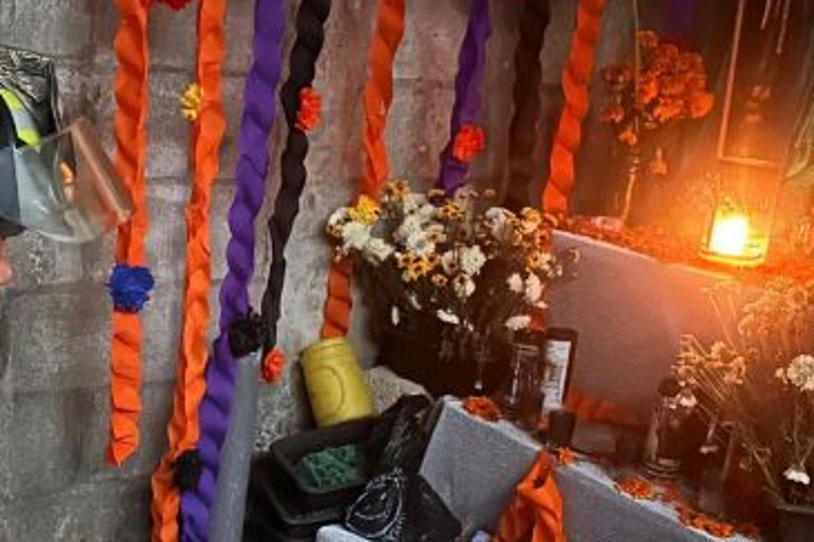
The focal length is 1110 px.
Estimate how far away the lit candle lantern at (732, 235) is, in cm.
300.0
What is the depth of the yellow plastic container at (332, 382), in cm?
359.3
